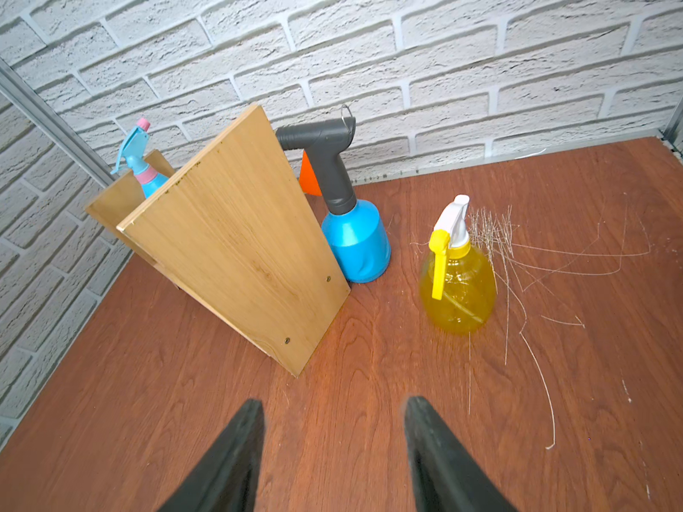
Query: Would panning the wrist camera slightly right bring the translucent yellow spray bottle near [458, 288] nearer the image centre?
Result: yes
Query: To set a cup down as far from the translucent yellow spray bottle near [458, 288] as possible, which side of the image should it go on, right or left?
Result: left
